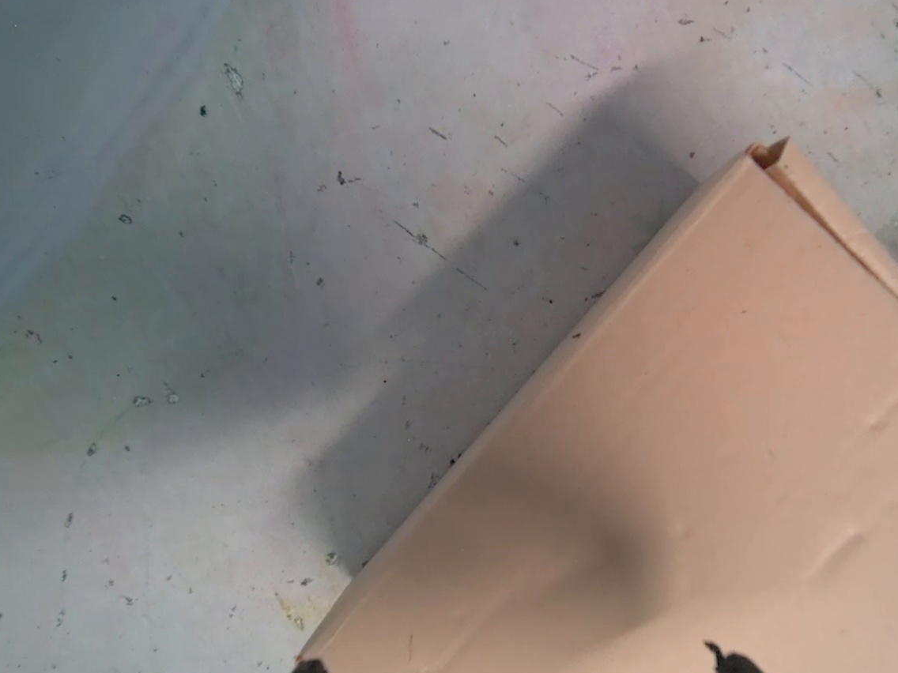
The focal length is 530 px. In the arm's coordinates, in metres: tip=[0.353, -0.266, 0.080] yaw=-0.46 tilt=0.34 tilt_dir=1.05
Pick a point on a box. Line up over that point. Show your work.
Box: pixel (764, 474)
Spot straight below the gripper: (521, 614)
Gap right in the image ~ 0.048 m
Gap up in the image ~ 0.028 m
Image right, in the arm's axes = (cos(yaw), sin(yaw)) = (cos(-0.46), sin(-0.46)) = (0.896, -0.444)
Image up, in the arm's axes = (-sin(yaw), cos(yaw)) = (0.444, 0.896)
Move = gap right * image right + gap up * image up = 0.048 * (0.896, -0.444) + 0.028 * (0.444, 0.896) = (0.055, 0.004) m
Goal = tip + move = (0.353, -0.266) + (0.055, 0.004) = (0.408, -0.262) m
Length of the move = sqrt(0.055**2 + 0.004**2) = 0.055 m
Lined up to begin with (within 0.02 m)? 0.055 >= 0.02, so no
